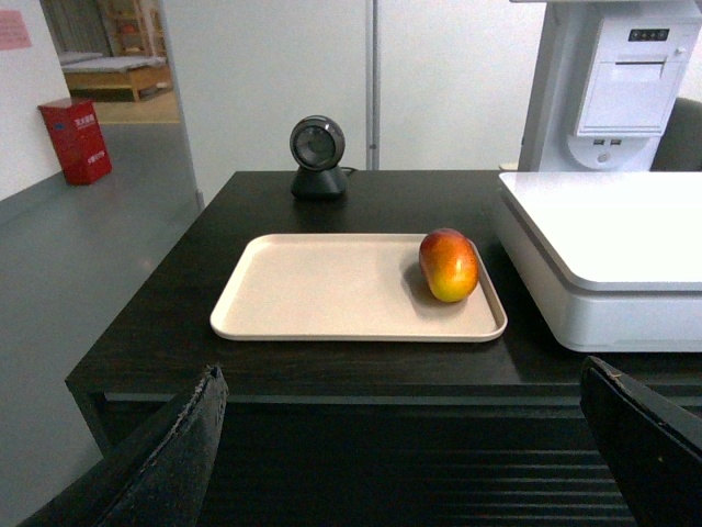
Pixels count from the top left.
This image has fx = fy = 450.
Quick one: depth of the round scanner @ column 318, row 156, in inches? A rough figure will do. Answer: about 29 in
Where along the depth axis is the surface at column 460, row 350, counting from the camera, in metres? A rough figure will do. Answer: about 0.42 m
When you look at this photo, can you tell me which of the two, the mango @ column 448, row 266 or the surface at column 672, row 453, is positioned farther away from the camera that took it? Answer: the mango @ column 448, row 266
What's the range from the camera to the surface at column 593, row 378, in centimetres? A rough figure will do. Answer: about 9 cm
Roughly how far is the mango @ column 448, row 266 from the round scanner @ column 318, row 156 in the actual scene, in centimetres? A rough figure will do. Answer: about 37 cm
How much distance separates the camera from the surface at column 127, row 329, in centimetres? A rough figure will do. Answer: about 46 cm
